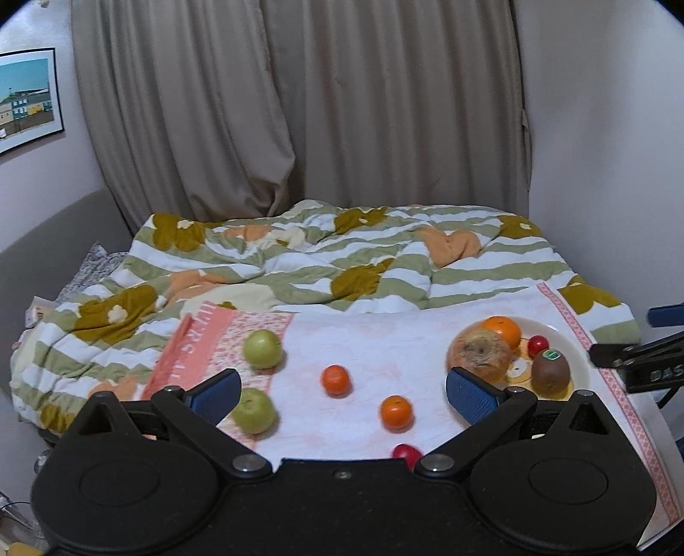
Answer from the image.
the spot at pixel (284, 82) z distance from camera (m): 1.180
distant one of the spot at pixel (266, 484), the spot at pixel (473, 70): spot at pixel (473, 70)
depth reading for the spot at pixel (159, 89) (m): 1.080
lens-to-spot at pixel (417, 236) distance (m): 1.039
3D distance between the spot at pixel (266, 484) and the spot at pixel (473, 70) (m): 1.630
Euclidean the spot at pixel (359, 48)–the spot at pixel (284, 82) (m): 0.369
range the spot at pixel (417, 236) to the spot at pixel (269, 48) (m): 1.065
